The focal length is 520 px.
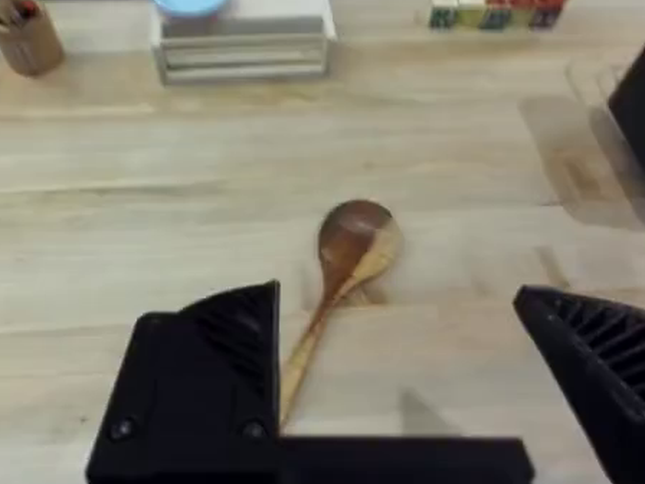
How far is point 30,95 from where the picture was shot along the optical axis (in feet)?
1.735

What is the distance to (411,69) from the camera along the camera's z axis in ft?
1.958

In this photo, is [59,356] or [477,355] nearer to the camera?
[59,356]

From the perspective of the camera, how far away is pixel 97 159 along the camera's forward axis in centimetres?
49.8

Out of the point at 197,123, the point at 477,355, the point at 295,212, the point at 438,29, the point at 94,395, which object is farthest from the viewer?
the point at 438,29

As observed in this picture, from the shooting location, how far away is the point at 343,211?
479 mm

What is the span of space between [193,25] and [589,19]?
1.557ft

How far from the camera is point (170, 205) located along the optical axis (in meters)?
0.481

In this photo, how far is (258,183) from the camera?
50.3 cm

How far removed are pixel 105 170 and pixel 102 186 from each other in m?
0.018

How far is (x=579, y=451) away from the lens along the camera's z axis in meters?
0.417

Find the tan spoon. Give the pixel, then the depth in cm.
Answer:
[347, 252], 46.3 cm

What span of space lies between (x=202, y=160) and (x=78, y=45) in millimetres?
217

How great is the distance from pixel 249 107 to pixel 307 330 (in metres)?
0.251

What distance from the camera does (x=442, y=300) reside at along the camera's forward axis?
1.521 feet

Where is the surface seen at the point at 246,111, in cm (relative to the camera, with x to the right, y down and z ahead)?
(-7.9, -13.6, 54.6)

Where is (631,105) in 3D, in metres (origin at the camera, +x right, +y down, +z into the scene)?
(0.284, -0.126, 0.511)

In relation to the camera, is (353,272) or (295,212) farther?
(295,212)
